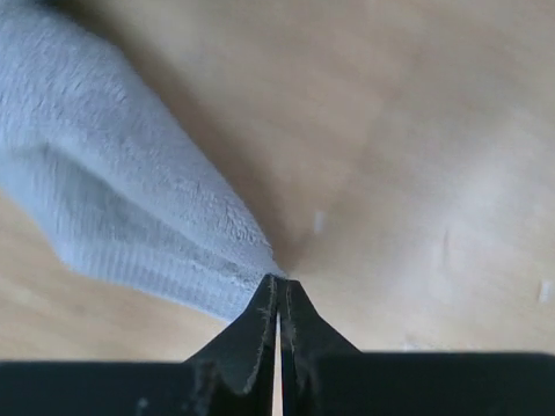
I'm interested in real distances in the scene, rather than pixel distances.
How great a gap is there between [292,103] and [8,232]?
0.374 ft

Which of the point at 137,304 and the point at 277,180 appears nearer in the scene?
the point at 277,180

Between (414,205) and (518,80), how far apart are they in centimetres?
4.7

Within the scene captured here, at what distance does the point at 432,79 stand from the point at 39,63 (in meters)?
0.112

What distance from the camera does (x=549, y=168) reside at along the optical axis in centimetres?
13.8

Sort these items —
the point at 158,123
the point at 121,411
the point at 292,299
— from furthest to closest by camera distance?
the point at 158,123
the point at 292,299
the point at 121,411

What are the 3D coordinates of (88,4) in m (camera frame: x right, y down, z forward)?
(-0.054, -0.059, 0.135)

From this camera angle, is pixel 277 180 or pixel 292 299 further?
pixel 277 180

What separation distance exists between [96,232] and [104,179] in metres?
0.021

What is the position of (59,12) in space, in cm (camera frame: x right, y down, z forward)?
(-6.3, -5.7, 13.6)

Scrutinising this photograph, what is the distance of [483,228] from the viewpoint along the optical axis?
0.147m

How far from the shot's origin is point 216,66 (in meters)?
0.137

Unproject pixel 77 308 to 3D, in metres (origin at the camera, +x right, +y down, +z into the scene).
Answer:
(-0.078, 0.040, 0.178)

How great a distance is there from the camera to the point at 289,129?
5.59 inches

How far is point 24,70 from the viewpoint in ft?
0.435

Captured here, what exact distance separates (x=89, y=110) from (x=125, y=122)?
0.010 m

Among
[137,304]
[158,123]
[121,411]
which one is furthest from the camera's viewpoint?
[137,304]

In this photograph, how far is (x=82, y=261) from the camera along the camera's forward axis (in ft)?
0.521

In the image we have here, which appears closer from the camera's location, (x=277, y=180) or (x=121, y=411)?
(x=121, y=411)

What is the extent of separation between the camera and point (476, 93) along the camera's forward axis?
0.132 metres

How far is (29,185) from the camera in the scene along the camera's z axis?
151 millimetres

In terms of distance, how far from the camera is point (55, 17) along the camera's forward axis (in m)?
0.132

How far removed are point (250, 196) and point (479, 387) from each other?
12.3cm
